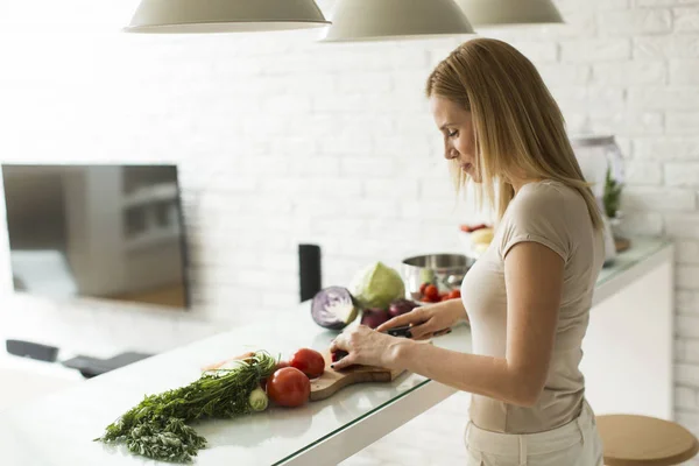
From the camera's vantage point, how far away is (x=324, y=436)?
161 centimetres

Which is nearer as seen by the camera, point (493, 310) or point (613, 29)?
point (493, 310)

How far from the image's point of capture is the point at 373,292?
2250 millimetres

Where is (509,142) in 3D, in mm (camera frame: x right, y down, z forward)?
(284, -160, 1652)

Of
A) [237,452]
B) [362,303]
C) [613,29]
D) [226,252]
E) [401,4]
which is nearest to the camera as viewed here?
[237,452]

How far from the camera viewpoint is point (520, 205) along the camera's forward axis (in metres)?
1.59

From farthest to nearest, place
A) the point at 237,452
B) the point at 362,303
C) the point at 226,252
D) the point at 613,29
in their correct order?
the point at 226,252, the point at 613,29, the point at 362,303, the point at 237,452

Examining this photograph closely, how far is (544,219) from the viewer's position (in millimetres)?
1567

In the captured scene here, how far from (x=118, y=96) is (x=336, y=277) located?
1.44 meters

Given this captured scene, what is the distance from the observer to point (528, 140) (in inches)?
64.7

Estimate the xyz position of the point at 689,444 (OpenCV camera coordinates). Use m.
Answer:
(0.86, 0.53, 2.35)

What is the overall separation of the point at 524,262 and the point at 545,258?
1.4 inches

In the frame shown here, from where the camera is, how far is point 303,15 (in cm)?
149

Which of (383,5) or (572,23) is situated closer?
(383,5)

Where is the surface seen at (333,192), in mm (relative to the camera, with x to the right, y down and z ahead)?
(-67, -170, 3939)

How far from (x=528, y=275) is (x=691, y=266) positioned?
1823mm

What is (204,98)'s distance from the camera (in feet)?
13.8

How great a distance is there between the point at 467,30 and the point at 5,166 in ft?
11.3

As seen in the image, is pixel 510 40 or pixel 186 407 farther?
pixel 510 40

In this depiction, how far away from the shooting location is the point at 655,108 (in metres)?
3.13

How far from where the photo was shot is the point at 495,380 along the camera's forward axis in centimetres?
157

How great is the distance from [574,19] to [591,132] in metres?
0.40

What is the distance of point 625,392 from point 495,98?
6.29 feet
